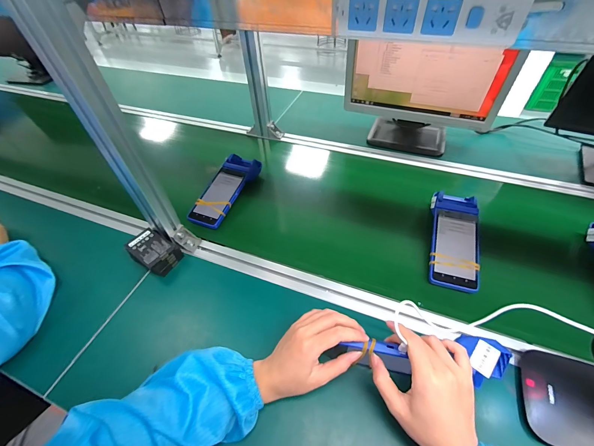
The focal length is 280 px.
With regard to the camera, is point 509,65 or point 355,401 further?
point 509,65

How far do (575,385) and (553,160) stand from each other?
58.9 centimetres

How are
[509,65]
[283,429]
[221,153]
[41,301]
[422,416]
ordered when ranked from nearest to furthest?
[422,416], [283,429], [41,301], [509,65], [221,153]

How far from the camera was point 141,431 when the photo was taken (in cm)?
33.9

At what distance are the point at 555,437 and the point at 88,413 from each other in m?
0.580

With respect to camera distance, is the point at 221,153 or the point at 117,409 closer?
the point at 117,409

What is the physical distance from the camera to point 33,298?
0.509 metres

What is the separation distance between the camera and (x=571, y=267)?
56.6cm

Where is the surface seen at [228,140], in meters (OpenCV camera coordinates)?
(-0.209, -0.252, 0.870)

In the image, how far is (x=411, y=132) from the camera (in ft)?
2.697

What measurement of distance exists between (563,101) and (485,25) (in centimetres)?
53.8

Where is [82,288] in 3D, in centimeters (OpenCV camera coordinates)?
(-41.7, 12.8, 55.4)

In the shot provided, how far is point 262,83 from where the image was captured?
0.760 m

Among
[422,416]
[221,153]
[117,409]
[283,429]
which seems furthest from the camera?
[221,153]

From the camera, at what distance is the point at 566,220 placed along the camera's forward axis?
2.091 ft

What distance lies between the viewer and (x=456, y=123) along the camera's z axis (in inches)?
29.49

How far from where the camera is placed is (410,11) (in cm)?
31.4

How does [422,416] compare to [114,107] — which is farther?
[114,107]

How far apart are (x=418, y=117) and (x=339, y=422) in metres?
0.737

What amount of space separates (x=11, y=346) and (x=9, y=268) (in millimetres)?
152

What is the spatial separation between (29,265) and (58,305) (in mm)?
106

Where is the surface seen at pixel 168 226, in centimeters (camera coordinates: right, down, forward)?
(-25.9, 0.6, 57.2)

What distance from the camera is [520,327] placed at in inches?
21.58
